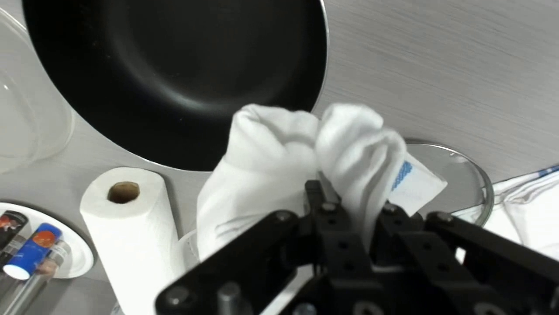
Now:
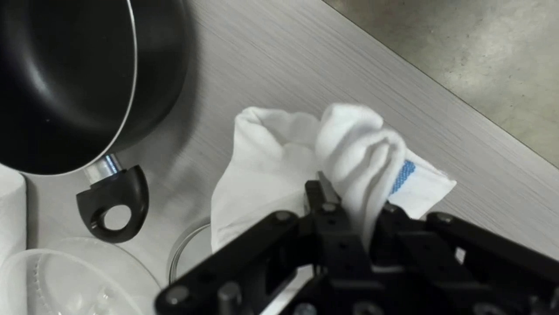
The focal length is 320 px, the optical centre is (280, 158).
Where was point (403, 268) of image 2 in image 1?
on the gripper
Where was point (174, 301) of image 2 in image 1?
on the gripper
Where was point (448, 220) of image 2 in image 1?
on the gripper
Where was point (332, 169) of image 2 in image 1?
moved
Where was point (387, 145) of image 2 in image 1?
moved
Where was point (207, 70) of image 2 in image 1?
[330, 26]
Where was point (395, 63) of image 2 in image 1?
out of view
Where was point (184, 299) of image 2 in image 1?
on the gripper
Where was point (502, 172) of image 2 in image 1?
out of view
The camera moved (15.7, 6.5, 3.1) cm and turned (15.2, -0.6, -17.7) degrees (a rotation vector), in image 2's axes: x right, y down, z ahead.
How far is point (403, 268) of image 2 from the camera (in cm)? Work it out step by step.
Match in image 1: it moves with the camera, so can't triangulate
Depth ≈ 10.0 cm
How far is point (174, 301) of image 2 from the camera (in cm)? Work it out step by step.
Match in image 1: it moves with the camera, so can't triangulate
Depth ≈ 8.0 cm
